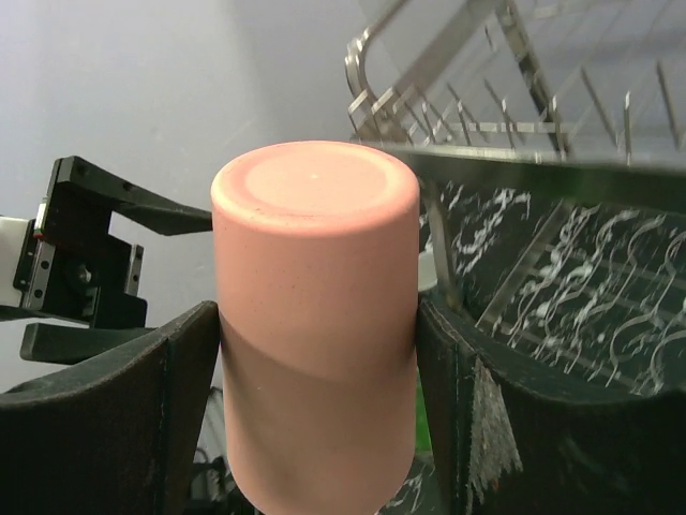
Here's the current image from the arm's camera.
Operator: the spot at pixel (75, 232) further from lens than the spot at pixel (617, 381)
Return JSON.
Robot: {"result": false}
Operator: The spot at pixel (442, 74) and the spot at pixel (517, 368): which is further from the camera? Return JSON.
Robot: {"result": "spot at pixel (442, 74)"}
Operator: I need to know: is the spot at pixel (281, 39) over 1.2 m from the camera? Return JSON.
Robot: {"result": false}
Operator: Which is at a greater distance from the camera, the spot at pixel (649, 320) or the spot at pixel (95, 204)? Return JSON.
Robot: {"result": "spot at pixel (649, 320)"}
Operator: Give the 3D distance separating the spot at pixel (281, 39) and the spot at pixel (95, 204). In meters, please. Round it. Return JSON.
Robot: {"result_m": 0.54}
